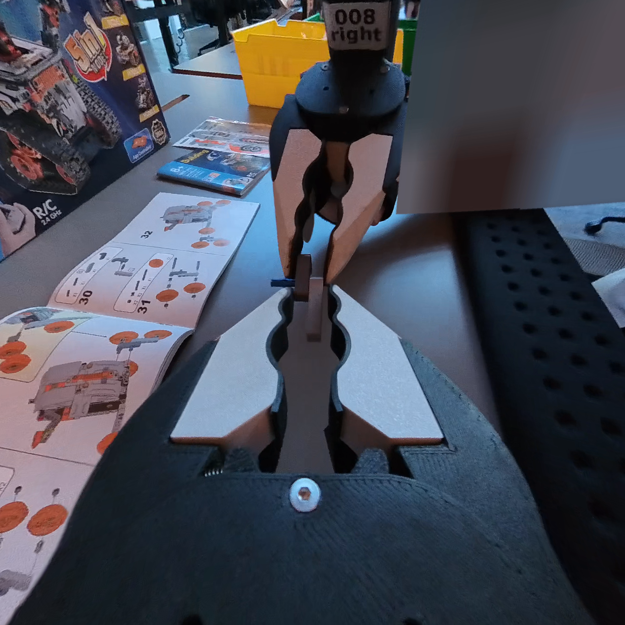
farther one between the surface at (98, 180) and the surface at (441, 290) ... the surface at (98, 180)
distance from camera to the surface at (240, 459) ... 2.3 inches
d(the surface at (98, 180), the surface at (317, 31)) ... 22.3 inches
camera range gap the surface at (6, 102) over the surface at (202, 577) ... 7.1 inches
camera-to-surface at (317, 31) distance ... 21.9 inches
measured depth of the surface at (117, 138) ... 12.8 inches
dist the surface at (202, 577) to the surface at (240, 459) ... 0.8 inches
